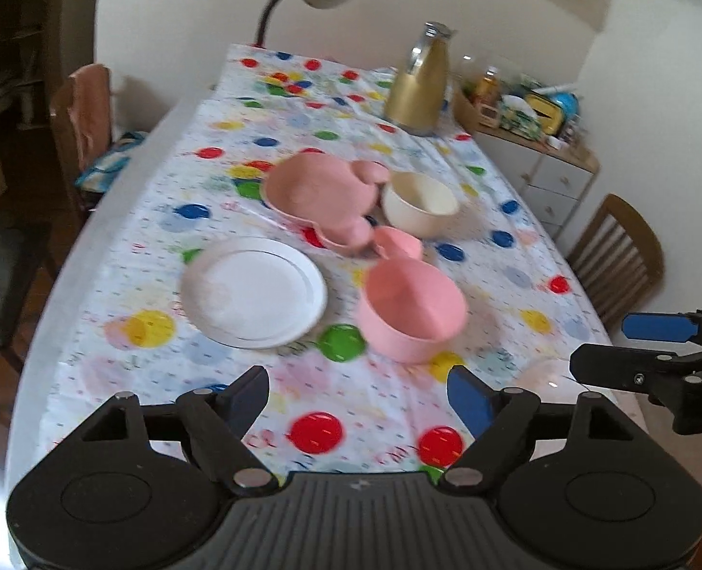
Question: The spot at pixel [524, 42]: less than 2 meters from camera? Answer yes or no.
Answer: Yes.

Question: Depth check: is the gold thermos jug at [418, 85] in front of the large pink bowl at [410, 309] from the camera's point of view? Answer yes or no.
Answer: No.

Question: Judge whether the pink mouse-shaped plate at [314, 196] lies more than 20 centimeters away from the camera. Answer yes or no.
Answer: Yes.

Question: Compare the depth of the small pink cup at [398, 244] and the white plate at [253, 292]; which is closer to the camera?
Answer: The white plate.

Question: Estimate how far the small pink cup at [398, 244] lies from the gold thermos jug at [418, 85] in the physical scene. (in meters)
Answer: Roughly 0.485 meters.

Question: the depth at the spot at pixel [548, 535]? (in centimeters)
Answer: Roughly 4.0 centimeters.

